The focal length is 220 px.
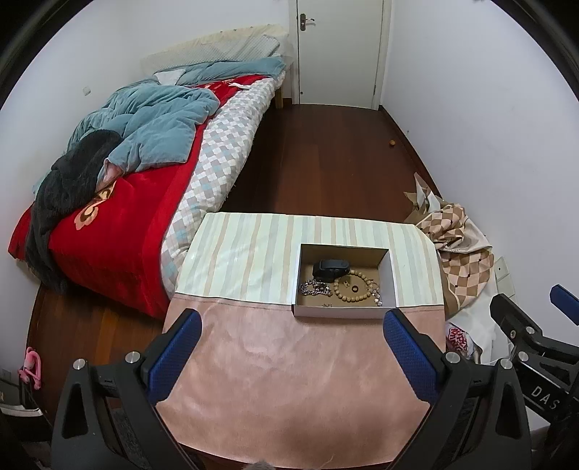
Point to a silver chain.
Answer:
(315, 288)

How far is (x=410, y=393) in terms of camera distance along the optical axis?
29.4 cm

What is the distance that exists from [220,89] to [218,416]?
1.504 metres

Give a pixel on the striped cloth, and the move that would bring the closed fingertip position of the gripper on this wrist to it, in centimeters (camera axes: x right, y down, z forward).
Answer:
(245, 260), offset (-9.4, -0.2, 33.0)

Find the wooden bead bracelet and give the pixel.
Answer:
(353, 287)

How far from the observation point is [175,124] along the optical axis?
612 mm

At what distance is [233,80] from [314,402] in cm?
171.5

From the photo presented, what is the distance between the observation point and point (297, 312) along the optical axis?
14.66 inches

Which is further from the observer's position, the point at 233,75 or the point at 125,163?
the point at 233,75

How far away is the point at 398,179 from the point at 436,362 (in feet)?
4.749

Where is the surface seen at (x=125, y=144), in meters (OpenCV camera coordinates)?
(-0.603, -0.369, 0.579)

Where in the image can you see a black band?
(331,268)

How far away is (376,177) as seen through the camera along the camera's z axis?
1.274 m

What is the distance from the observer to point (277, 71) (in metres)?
1.297

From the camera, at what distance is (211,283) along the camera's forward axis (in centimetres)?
43.1

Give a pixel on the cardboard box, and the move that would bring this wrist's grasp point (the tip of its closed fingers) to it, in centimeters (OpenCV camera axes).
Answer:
(343, 312), offset (8.8, 7.6, 21.9)

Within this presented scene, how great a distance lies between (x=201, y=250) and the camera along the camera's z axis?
476 mm

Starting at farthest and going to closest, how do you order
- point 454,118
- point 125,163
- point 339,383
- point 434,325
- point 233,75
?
point 233,75 > point 454,118 > point 125,163 > point 434,325 > point 339,383

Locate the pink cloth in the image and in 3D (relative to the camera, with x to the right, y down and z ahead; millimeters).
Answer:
(300, 380), at (16, 229, 327)

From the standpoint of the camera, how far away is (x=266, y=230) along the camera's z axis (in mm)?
503

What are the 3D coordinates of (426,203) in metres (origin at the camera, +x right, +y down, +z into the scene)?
(0.602, -0.188, 0.846)

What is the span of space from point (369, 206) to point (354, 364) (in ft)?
3.135

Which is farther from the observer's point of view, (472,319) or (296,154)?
(296,154)
